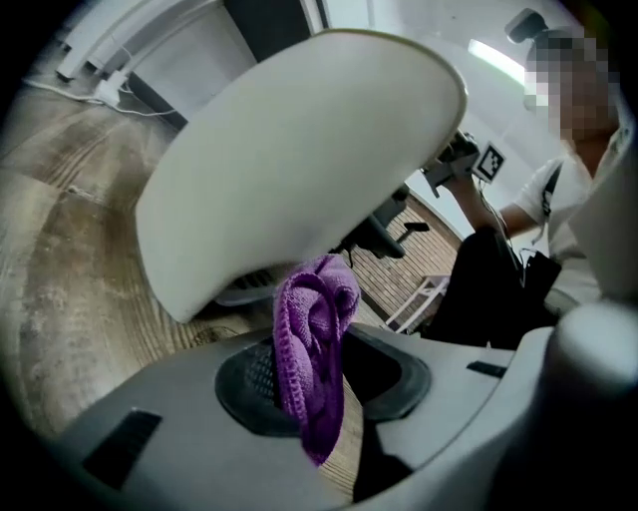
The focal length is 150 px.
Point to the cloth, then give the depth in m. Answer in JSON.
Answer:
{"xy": [315, 345], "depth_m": 0.083}

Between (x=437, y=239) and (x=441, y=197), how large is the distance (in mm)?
557

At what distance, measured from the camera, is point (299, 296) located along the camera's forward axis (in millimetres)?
87

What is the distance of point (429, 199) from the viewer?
5.324 ft

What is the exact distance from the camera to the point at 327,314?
0.091m

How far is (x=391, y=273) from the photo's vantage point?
1694mm

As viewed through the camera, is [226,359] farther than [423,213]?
No

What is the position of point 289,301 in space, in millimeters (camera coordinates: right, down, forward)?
(-17, 30, 83)

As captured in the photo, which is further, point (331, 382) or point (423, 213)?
point (423, 213)

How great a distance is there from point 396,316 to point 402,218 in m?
1.197

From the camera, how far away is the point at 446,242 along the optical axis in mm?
1562

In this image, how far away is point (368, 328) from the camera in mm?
92

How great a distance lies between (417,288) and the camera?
158.9 centimetres

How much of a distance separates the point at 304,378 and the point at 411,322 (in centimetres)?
146.8

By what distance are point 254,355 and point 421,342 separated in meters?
0.088

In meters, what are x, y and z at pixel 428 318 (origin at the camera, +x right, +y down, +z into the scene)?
(0.723, 0.456, 0.830)

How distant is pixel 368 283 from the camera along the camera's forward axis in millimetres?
1734

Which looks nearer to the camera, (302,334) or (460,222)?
(302,334)
